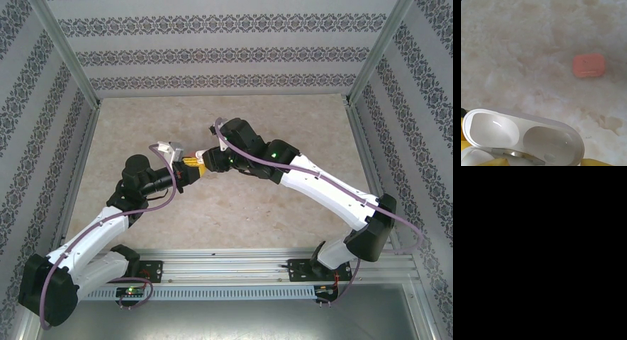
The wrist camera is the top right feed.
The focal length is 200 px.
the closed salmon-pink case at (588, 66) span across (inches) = 2.3
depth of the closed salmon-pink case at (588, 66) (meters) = 0.373
